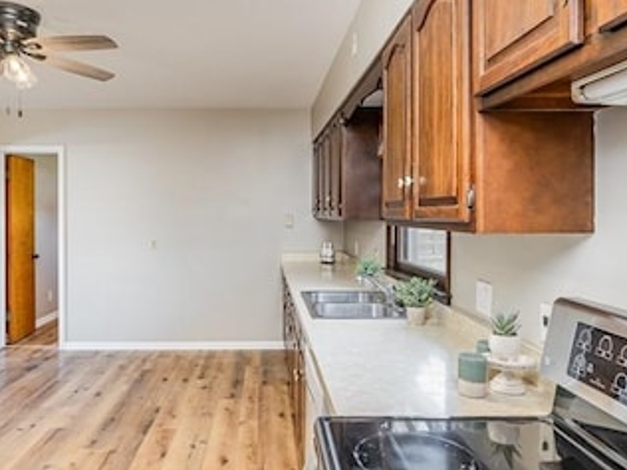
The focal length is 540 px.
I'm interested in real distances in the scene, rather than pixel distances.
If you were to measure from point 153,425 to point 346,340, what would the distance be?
6.70 feet

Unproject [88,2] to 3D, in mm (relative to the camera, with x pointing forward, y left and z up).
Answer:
(2588, 1138, 1170)

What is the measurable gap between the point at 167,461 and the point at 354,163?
2070 millimetres

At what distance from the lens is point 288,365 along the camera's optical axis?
4.22 meters

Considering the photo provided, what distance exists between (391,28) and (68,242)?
437cm

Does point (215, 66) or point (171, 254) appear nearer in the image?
point (215, 66)

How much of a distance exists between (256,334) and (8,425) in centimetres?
249

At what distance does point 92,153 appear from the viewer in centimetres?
529

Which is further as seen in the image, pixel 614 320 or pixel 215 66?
pixel 215 66

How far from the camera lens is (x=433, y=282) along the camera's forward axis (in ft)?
8.09

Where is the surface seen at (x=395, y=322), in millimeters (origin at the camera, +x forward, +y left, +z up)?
(2382, -343, -372)

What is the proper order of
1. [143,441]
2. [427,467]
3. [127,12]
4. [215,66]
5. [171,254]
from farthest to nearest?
[171,254] > [215,66] > [143,441] > [127,12] > [427,467]

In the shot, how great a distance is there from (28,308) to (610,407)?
6139mm

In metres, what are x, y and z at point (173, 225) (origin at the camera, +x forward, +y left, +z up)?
(5.37, 1.44, 0.11)

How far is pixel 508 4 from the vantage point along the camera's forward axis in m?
1.05

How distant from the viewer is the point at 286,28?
3091 mm

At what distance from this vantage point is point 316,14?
9.44ft

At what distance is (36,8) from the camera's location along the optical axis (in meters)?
2.60

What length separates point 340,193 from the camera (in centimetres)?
361

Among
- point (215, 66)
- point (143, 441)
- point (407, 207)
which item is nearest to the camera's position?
point (407, 207)

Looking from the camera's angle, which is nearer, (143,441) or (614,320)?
(614,320)

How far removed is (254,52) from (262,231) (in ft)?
7.34

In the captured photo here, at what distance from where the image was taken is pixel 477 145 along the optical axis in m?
1.25
